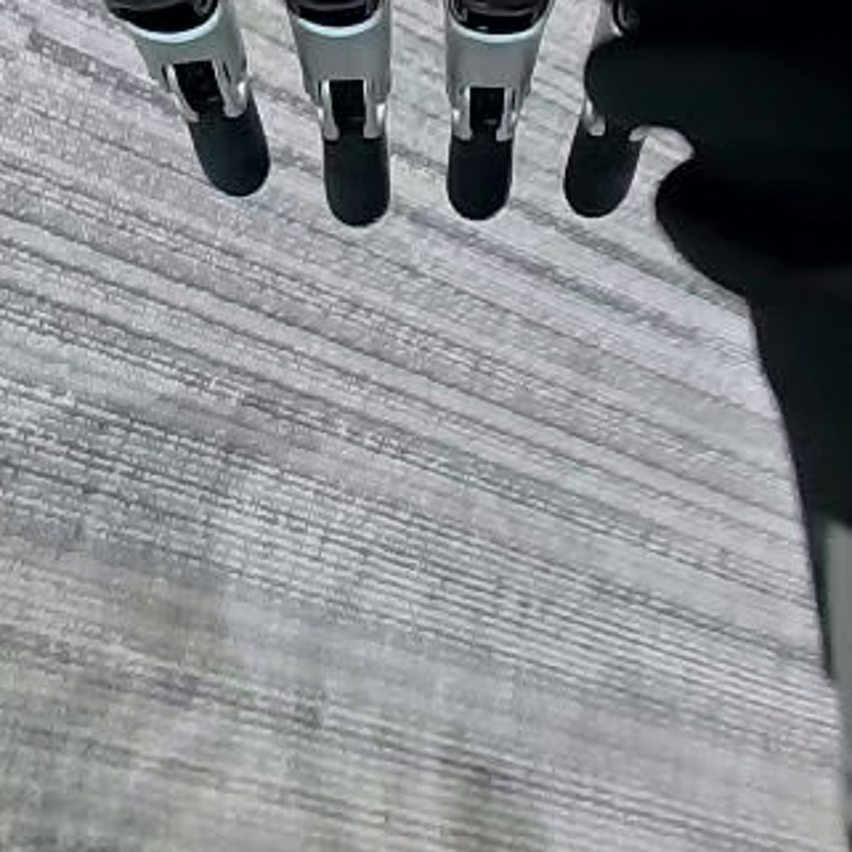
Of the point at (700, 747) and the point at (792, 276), the point at (700, 747) is lower.
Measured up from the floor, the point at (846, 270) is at 311 millimetres.
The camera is 342 millimetres above the floor.
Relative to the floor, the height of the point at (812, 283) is 308 millimetres.
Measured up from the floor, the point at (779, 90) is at 315 millimetres.
